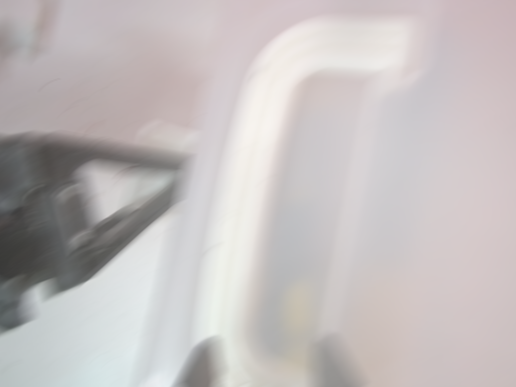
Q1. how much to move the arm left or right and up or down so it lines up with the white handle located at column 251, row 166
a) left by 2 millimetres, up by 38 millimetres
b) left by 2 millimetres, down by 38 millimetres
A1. a

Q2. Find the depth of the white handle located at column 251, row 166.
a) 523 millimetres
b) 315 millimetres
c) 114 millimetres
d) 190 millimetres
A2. c

